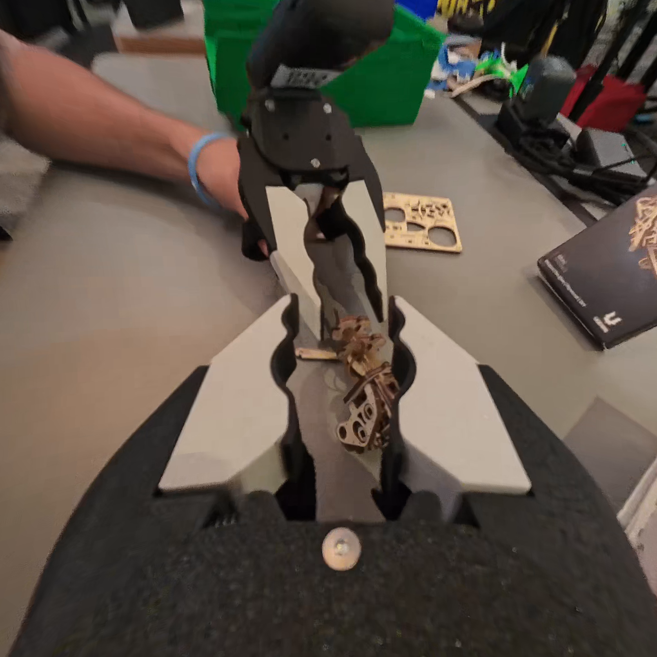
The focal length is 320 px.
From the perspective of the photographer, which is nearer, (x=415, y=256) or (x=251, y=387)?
(x=251, y=387)

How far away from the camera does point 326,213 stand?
0.832ft

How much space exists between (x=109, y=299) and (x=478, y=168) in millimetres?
449

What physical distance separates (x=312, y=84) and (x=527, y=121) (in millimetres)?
402

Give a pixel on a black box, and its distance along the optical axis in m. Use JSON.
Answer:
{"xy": [643, 256], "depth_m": 0.227}

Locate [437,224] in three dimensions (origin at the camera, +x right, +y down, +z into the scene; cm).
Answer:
(11.9, -11.2, 33.3)

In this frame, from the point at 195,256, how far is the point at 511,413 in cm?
29.0

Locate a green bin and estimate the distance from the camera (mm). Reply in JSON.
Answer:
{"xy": [378, 77], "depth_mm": 413}

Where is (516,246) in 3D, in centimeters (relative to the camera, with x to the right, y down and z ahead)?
(20.1, -8.7, 32.3)

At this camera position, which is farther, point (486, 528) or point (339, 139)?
point (339, 139)

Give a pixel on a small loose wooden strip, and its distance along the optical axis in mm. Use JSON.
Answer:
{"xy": [317, 354], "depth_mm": 236}

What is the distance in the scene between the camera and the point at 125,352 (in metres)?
0.238

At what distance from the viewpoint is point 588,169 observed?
364 millimetres

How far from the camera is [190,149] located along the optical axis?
282 millimetres

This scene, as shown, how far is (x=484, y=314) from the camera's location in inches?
10.57

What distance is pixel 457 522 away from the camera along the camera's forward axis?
0.064 meters

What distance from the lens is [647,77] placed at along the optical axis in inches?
75.38

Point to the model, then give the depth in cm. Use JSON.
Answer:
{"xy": [366, 390], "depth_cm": 18.8}

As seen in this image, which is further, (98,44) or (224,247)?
(98,44)

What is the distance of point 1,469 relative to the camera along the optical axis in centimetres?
19.1

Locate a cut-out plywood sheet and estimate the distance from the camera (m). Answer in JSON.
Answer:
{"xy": [421, 223], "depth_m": 0.334}

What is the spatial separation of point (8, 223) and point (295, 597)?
5.981ft
